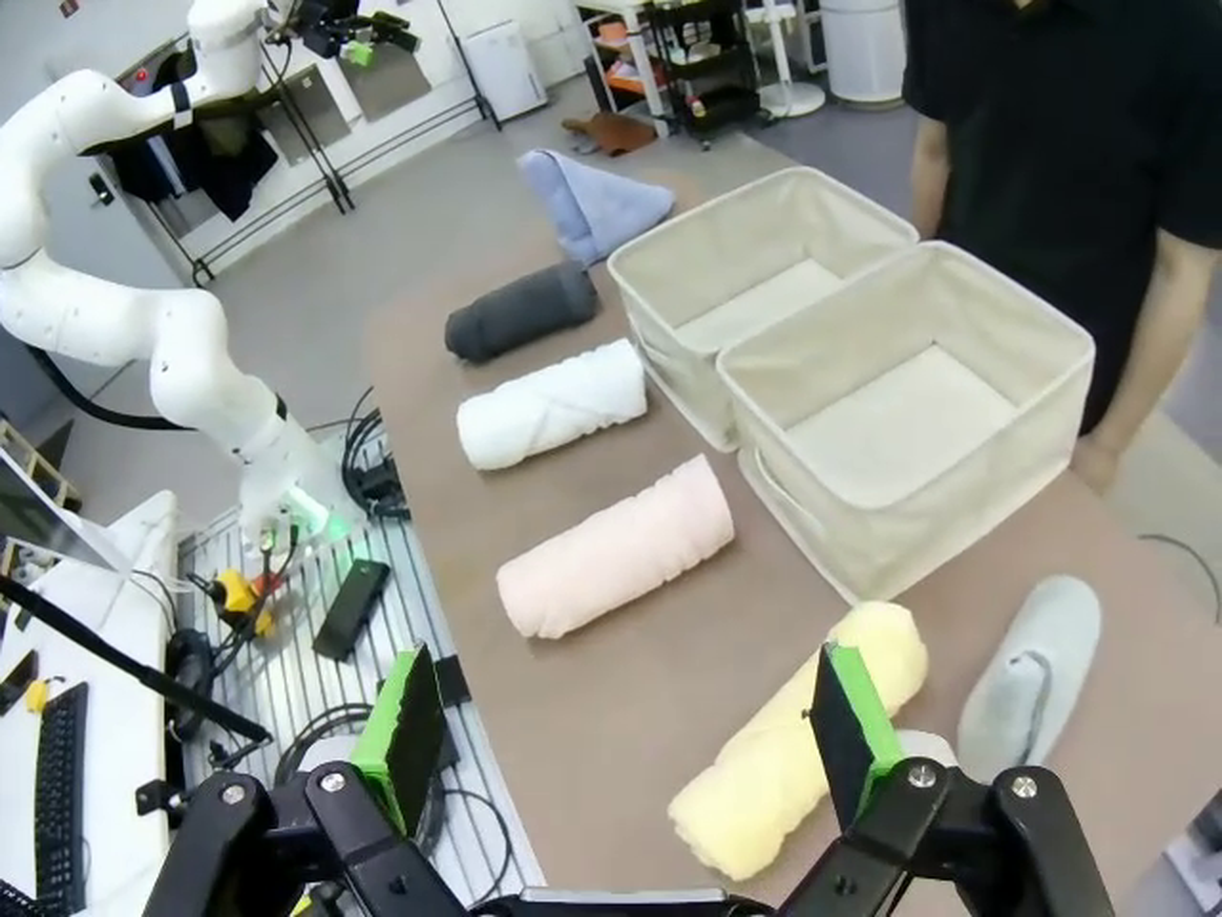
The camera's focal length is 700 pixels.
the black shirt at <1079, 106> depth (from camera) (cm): 47
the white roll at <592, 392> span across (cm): 8
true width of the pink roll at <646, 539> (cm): 8
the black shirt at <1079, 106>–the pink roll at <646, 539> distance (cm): 57
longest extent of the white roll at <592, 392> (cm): 21
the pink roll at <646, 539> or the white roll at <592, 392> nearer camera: pink roll
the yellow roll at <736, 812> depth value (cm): 42
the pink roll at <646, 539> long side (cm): 21
